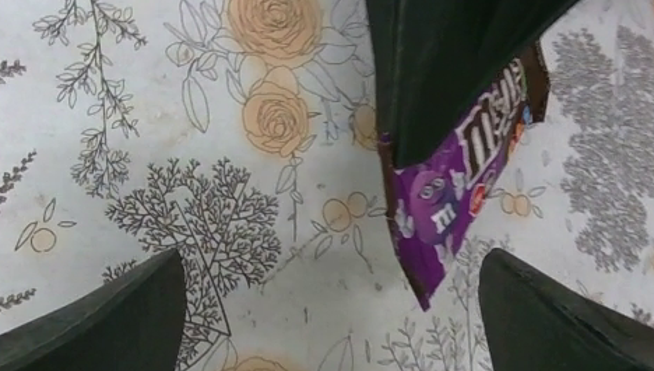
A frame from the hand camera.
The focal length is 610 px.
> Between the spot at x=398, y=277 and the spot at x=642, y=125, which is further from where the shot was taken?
The spot at x=642, y=125
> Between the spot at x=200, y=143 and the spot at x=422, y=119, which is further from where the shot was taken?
The spot at x=200, y=143
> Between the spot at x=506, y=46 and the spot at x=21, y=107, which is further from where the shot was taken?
The spot at x=21, y=107
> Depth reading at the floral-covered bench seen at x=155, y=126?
Roughly 209 mm
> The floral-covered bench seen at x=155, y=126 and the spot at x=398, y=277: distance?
Roughly 108 mm
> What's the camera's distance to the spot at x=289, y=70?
Roughly 233 mm
